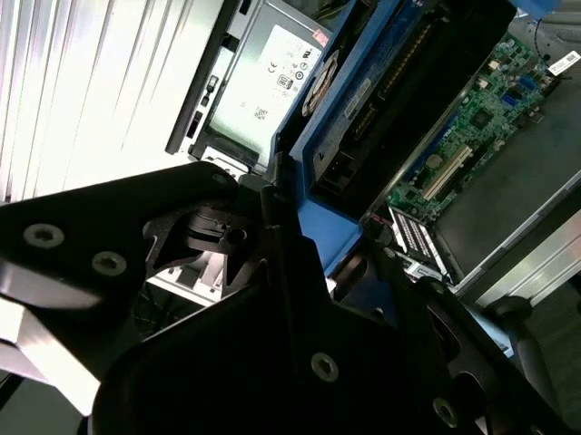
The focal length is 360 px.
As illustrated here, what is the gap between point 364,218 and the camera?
0.140m

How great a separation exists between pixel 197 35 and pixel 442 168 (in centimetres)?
35.3

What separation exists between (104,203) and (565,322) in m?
2.144

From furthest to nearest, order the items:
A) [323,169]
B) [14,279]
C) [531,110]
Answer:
[531,110], [323,169], [14,279]

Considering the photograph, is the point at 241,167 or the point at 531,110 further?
the point at 531,110

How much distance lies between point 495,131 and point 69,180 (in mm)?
603

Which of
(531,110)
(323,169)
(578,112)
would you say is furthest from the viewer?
(531,110)

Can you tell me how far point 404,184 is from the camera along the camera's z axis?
494mm

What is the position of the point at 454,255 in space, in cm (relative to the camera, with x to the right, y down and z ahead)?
(20.8, 5.0, 45.2)

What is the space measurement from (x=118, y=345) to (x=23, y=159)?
0.597m

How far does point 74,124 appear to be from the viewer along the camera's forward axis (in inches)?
19.45

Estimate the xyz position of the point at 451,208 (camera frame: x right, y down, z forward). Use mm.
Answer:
(225, -9, 496)

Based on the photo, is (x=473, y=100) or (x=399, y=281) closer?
(x=399, y=281)

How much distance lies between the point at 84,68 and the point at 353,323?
51.1 centimetres

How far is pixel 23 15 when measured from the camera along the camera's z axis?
42.8 cm

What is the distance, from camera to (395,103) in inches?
4.79

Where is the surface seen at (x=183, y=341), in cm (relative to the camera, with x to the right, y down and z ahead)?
(-1.9, 2.3, 6.5)

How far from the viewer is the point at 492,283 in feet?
1.230

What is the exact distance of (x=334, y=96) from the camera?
150mm

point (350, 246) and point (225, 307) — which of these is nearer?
point (225, 307)

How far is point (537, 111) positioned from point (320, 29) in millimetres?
316

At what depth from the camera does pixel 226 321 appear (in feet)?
0.239

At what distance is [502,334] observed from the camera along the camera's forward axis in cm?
60.5
